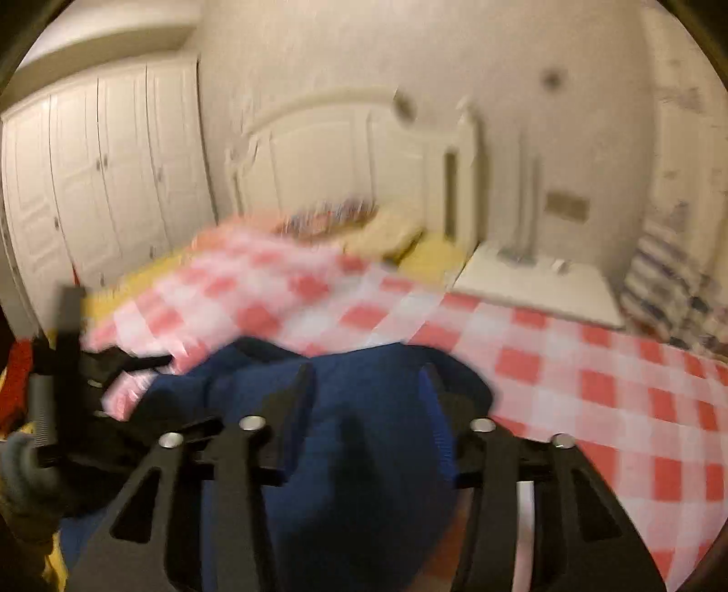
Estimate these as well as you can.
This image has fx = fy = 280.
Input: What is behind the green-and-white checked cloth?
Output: The checked cloth is red and white.
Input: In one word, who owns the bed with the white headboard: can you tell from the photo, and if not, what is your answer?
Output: Unknown
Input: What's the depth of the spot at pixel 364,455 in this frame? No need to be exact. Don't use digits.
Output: thirteen centimetres
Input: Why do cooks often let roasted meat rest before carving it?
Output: Resting helps the meat hold on to its juices when it is cut.
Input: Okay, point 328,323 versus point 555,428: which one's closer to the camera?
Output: point 555,428
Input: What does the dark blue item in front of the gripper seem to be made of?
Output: It seems to be made of soft fabric.
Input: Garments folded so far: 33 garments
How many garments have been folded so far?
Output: So far, 33 garments have been folded.
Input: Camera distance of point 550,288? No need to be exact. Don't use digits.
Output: seventy-one centimetres
